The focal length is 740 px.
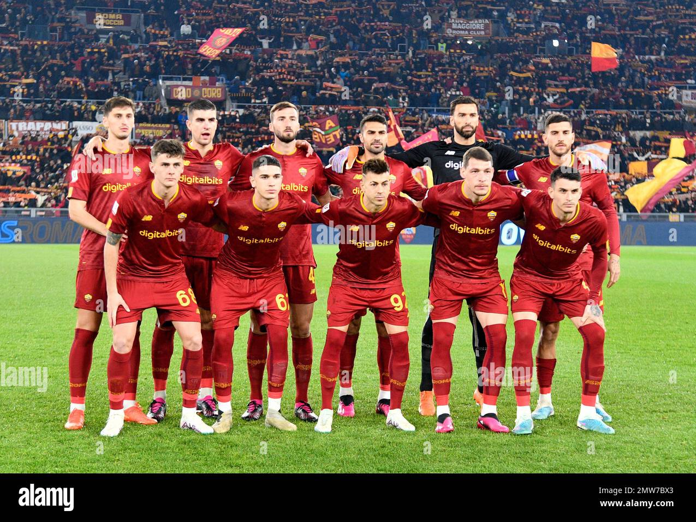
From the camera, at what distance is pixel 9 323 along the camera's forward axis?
980 cm

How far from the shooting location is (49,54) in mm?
34027

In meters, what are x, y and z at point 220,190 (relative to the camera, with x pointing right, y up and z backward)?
(-1.03, 0.57, -5.93)

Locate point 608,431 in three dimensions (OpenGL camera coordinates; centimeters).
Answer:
(183, -120, -520)

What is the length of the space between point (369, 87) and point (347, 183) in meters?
30.0

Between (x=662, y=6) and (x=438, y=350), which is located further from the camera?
(x=662, y=6)

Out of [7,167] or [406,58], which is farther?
[406,58]

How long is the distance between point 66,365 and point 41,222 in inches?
710

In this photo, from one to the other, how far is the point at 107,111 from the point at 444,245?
8.96 feet

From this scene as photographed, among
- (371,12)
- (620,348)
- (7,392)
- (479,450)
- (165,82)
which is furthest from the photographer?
(371,12)

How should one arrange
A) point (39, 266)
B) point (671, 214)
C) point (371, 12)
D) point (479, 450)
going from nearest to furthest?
point (479, 450), point (39, 266), point (671, 214), point (371, 12)

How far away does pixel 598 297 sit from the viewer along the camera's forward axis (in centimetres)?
550

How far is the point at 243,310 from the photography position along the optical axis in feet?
18.0

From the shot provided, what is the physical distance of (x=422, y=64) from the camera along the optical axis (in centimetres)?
3607

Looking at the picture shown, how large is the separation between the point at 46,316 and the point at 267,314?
6171mm

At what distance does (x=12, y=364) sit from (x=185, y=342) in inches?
117

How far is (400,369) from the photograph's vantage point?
5.49m

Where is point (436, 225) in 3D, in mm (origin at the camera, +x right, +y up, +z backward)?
(674, 271, -5596)

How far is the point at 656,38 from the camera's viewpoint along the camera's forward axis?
123 ft

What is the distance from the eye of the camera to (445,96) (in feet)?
112

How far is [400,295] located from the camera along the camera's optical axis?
5.58 meters

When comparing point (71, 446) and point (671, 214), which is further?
point (671, 214)

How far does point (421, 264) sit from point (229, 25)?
23.4 m
